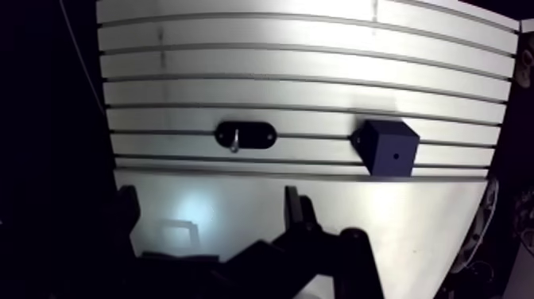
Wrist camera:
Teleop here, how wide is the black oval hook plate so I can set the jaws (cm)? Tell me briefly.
Just about 4 centimetres.
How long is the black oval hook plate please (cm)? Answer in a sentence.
It measures roughly 10 centimetres.
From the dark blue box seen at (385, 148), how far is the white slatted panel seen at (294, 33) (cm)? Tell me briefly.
Estimated: 23 centimetres.
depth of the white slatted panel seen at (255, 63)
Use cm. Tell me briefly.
47 centimetres.
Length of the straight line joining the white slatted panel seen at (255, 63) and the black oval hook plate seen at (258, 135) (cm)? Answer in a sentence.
It's about 12 centimetres.
